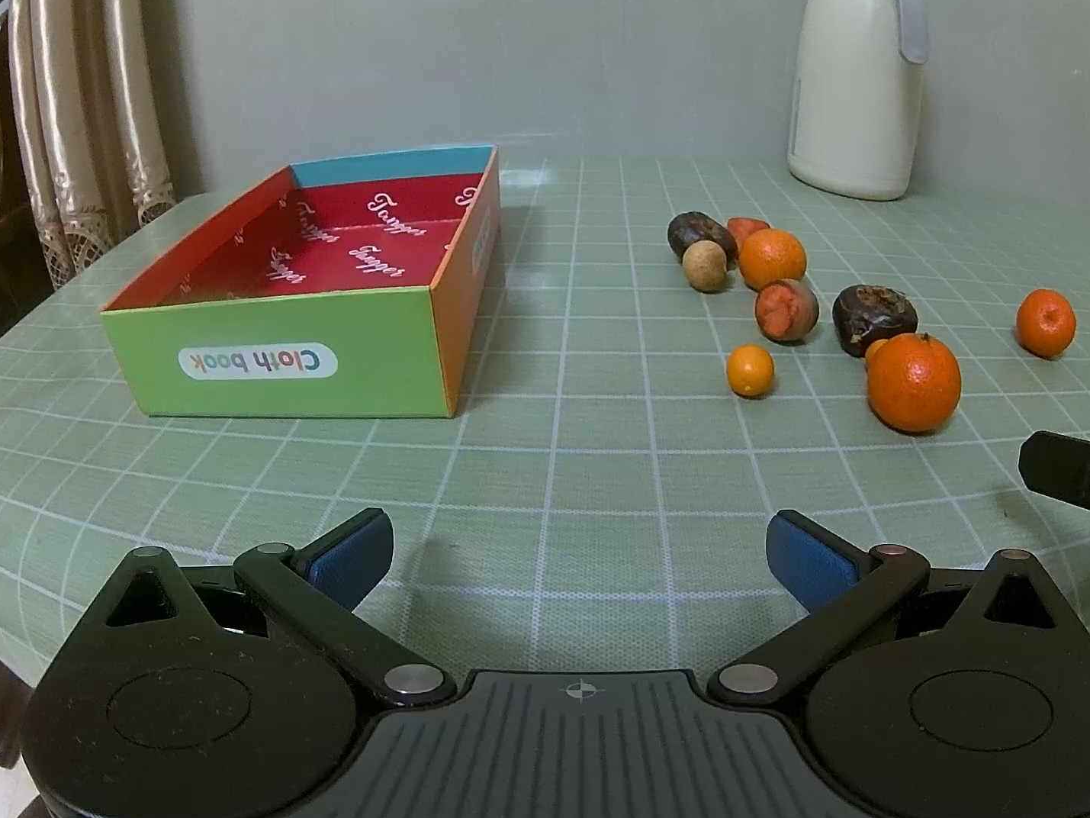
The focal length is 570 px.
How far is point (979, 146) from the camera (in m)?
0.534
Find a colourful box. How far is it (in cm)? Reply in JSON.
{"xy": [329, 295], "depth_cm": 18.7}
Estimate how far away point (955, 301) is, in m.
0.310
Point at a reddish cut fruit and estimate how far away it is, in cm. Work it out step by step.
Location: (787, 306)
Opposite edges: (779, 280), (794, 341)
Apparent span = √((794 - 779)² + (341 - 280)²) = 63 px
Physical span ≈ 3.0 cm
Depth = focal length × physical span / apparent span = 570 × 3.0 / 63 = 27.1 cm
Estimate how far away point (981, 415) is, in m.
0.217
